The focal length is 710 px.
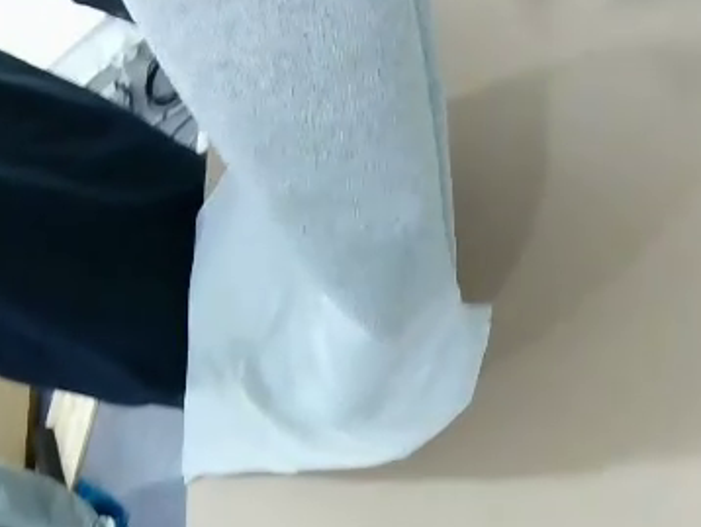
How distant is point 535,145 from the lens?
474 millimetres

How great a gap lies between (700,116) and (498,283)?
0.173m

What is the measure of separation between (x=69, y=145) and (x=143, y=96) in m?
2.008

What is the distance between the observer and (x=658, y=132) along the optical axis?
0.419 m

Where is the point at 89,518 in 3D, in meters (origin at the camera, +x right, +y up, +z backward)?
(-0.805, -0.773, -1.976)

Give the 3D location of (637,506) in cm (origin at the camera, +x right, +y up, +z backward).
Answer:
(16.5, -13.5, -36.4)

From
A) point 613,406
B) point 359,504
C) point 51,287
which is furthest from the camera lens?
point 51,287

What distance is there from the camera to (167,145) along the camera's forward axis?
0.714m

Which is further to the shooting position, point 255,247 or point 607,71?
point 255,247

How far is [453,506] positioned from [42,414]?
241.3cm

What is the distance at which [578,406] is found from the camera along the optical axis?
1.327ft

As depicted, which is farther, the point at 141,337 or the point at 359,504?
the point at 141,337

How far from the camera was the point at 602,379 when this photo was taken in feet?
1.313

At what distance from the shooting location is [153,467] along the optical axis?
1.989 meters

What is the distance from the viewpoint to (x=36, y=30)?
1.170 m

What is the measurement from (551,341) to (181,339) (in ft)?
1.241

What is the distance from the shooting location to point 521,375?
1.422 feet

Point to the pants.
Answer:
[312,165]
